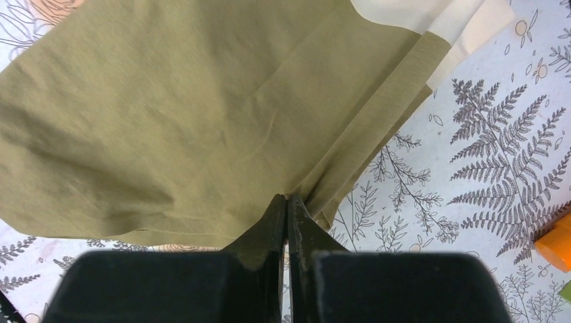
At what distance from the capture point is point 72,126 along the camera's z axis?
0.151 meters

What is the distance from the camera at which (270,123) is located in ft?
0.542

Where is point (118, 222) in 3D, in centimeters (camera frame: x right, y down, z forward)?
(-9.6, 3.3, 16.4)

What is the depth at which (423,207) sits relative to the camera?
0.199m

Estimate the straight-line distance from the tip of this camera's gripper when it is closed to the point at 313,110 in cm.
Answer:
5.4

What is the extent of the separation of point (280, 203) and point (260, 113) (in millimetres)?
60

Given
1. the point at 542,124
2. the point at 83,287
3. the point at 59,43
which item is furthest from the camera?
the point at 542,124

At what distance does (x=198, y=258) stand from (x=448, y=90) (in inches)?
7.60

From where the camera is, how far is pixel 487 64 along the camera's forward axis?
0.594ft

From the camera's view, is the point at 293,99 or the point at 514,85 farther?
the point at 514,85

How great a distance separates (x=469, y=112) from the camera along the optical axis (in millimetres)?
187

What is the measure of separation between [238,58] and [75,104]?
8.7 cm

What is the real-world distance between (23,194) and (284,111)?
14.4cm

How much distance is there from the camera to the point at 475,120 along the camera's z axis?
18.9 cm

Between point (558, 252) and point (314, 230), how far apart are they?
8.39 inches

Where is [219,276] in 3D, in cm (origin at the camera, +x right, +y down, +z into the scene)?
(-0.8, 1.2, 3.2)

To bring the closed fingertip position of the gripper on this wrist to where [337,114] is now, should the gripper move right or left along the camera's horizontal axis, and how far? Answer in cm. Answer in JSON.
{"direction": "right", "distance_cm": 2.9}

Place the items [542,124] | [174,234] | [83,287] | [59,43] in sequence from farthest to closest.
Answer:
[542,124], [174,234], [59,43], [83,287]

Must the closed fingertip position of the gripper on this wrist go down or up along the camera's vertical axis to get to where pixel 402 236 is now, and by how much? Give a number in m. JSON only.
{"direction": "down", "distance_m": 0.032}

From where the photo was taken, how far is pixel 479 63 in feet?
0.590

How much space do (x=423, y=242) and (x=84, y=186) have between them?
8.55 inches

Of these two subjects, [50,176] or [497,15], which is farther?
[497,15]

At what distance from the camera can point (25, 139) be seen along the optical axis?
148 mm

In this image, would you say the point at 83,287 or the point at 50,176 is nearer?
the point at 83,287

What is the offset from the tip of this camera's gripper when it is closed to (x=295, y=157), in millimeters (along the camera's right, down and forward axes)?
(5, -22, 20)

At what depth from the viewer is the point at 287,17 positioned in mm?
154

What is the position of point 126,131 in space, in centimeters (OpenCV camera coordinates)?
(-8.7, -1.8, 15.6)
